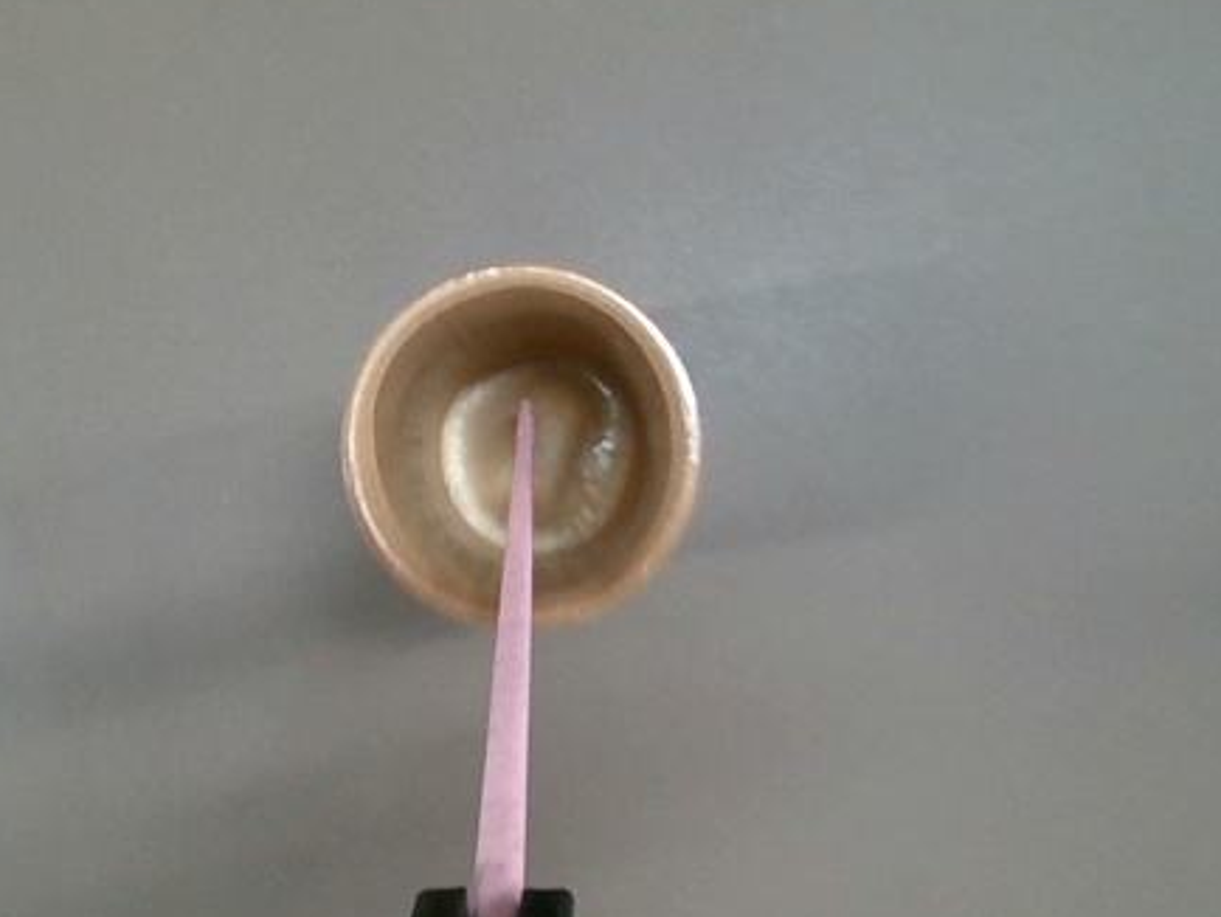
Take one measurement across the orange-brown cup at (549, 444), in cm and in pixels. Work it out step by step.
Real span ≈ 8.0 cm
Endpoints: (344, 444), (699, 444)
Apparent span = 699 - 344 = 355 px
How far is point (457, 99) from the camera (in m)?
0.360
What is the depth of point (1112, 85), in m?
0.360
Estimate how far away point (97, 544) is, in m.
0.375
